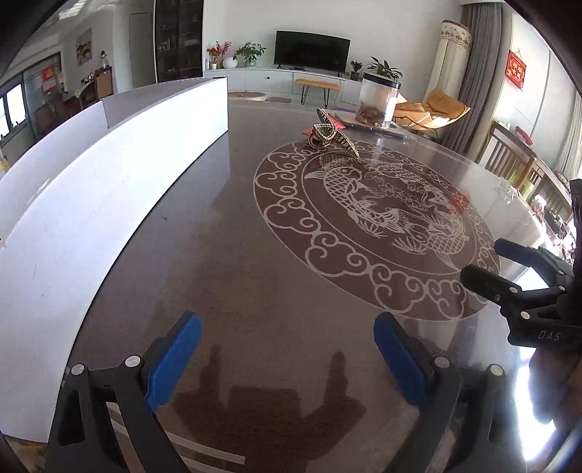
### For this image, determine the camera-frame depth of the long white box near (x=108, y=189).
The distance between the lens and the long white box near (x=108, y=189) is 13.3 centimeters.

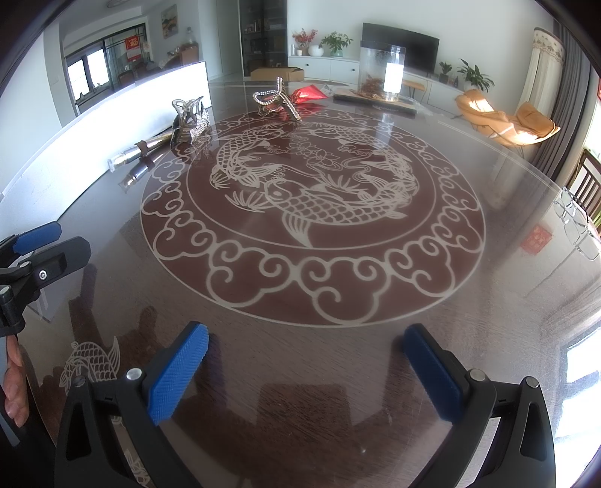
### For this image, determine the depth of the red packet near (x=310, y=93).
The distance between the lens and the red packet near (x=310, y=93) is 31.0 centimeters.

